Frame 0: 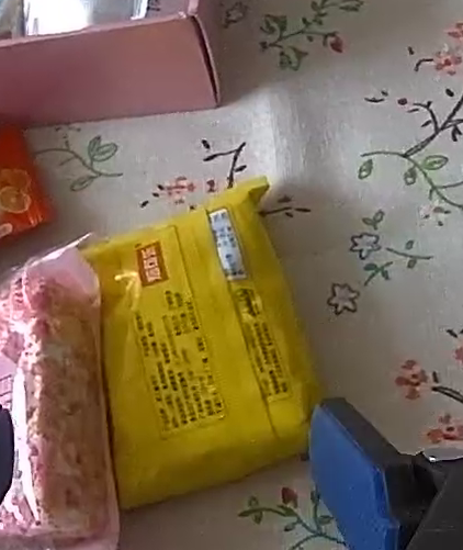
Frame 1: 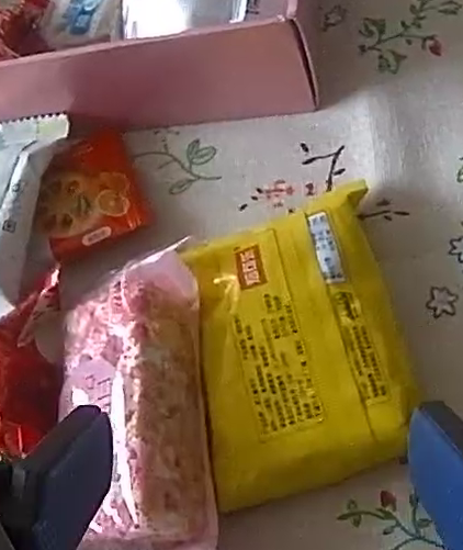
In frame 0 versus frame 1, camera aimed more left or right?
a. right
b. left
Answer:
a
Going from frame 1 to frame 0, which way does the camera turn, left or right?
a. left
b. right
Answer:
b
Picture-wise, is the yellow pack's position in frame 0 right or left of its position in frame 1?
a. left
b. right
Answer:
a
